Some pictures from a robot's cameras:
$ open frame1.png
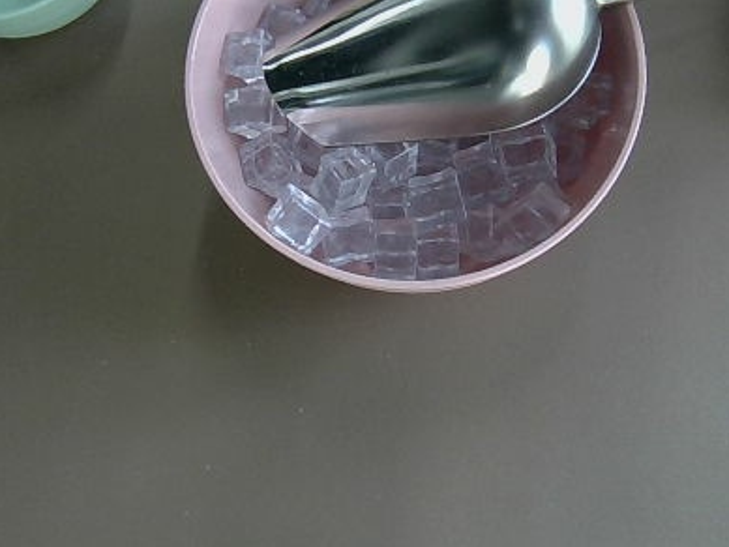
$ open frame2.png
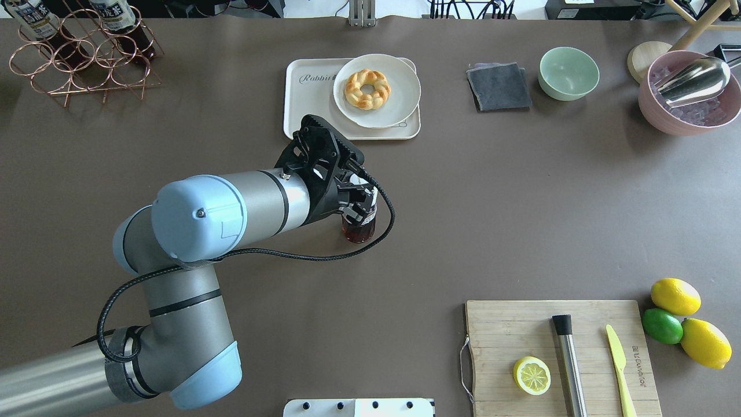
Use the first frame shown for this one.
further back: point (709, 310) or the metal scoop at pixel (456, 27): point (709, 310)
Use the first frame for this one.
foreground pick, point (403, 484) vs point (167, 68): point (403, 484)
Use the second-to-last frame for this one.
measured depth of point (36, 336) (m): 0.455
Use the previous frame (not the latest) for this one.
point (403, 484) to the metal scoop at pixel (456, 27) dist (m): 0.215
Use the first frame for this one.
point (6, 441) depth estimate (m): 0.442
